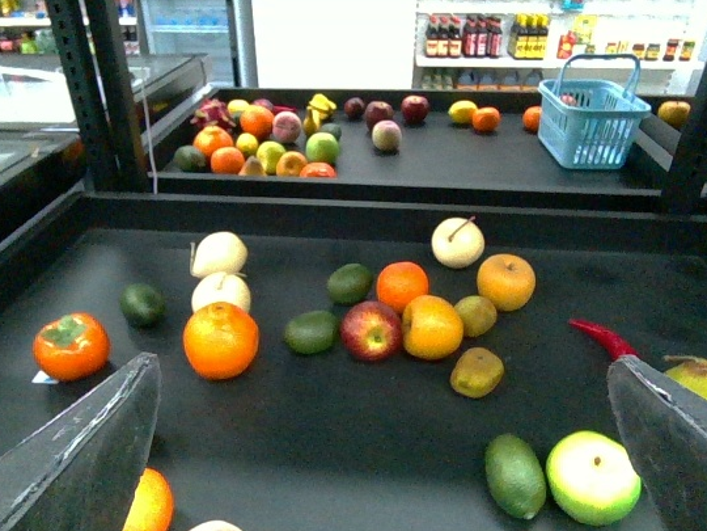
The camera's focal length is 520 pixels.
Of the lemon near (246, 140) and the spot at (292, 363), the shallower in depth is the spot at (292, 363).
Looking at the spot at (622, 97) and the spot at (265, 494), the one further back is the spot at (622, 97).
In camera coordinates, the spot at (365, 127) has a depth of 157 centimetres.
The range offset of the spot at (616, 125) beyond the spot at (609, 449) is 70 centimetres.
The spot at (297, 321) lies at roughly 73 centimetres from the camera.
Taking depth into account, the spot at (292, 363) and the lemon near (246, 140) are 89 centimetres apart.
